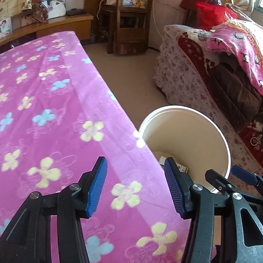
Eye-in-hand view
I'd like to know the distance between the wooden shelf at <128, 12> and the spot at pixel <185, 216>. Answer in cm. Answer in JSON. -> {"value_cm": 145.1}
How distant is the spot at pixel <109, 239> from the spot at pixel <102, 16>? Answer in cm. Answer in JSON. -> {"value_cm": 173.3}
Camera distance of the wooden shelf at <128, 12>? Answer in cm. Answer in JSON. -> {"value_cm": 95.5}
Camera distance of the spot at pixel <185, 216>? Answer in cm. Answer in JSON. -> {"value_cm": 6.5}
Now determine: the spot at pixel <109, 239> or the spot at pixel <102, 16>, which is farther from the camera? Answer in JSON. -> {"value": "spot at pixel <102, 16>"}
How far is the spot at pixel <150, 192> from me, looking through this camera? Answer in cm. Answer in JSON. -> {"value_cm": 16.8}
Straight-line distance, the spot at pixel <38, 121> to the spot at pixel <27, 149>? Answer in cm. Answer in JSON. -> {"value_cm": 5.4}
